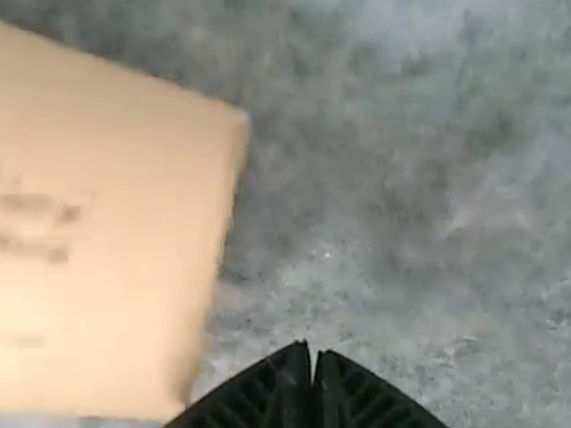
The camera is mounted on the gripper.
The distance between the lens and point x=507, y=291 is 14 centimetres.
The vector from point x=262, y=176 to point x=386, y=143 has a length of 3 centimetres.
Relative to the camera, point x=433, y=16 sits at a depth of 13 centimetres.
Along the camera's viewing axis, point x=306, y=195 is 14 centimetres out.
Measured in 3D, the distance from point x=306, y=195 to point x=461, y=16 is 5 centimetres.
